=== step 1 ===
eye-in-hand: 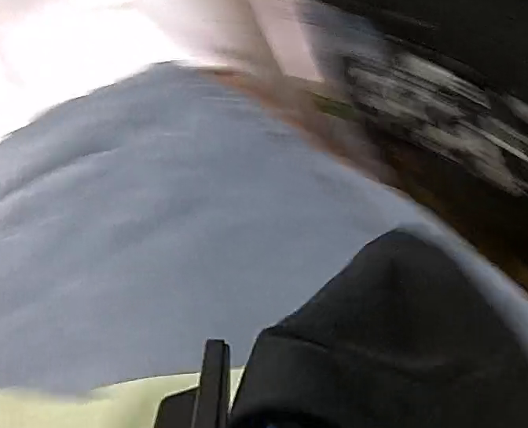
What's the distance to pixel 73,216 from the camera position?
about 63.8cm
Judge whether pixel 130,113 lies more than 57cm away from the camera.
yep
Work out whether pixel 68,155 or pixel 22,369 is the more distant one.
pixel 68,155
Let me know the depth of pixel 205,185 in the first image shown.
about 58.1cm
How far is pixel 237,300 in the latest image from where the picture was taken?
about 40.2cm
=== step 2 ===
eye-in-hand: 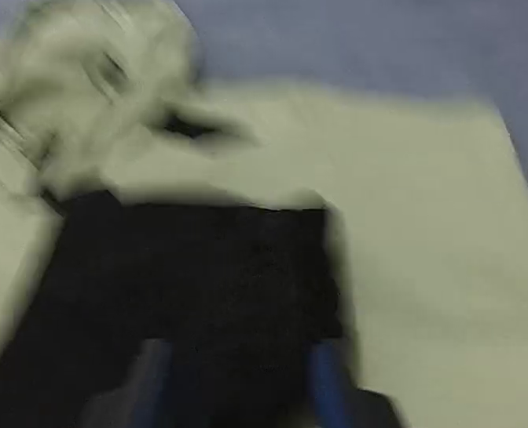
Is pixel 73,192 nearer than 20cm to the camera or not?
nope
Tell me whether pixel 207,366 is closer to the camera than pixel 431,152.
yep
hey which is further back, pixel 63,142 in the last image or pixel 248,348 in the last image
pixel 63,142 in the last image
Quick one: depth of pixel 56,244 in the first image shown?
about 59.7cm
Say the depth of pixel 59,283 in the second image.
about 25.3cm
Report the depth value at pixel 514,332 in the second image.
about 19.5cm
